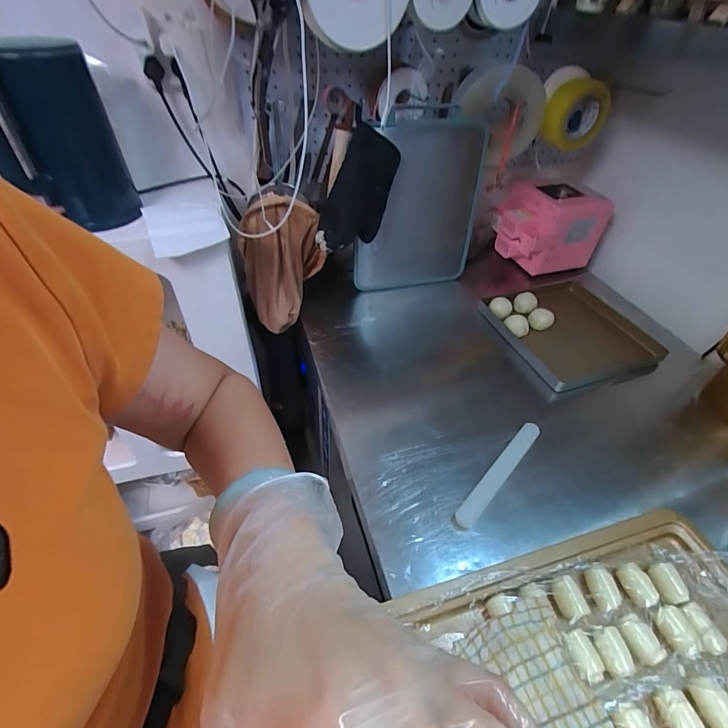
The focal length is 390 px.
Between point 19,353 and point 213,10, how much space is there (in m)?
0.795

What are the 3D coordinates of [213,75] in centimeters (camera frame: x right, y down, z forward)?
(-28.3, -54.3, 72.0)

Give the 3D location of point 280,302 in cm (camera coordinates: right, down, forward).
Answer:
(-18.5, -13.7, 85.7)

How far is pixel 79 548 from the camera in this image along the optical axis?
0.173m

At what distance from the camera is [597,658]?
1.412ft

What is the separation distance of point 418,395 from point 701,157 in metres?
0.892

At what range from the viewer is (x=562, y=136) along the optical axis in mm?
840

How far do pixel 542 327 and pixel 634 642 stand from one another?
569mm

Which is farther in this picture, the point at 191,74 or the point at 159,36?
the point at 191,74

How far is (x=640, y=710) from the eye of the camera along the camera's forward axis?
0.399 meters

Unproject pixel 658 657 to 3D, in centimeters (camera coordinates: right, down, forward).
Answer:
(32.4, 32.3, 43.6)

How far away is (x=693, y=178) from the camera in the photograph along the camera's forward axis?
938mm

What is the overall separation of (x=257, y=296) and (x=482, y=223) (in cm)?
59.0

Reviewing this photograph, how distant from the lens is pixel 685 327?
1107 millimetres

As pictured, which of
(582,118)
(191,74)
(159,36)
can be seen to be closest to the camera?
(159,36)

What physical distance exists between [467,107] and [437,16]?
0.173m

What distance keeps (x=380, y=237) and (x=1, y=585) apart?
80.2 centimetres

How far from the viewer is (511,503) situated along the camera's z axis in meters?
0.580

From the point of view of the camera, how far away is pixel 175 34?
26.20 inches

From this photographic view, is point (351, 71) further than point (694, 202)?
No

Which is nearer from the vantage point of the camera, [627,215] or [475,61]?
[475,61]

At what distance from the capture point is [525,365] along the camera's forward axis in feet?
2.595

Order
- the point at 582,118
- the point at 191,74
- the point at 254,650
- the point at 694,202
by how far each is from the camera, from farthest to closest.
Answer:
the point at 694,202
the point at 582,118
the point at 191,74
the point at 254,650
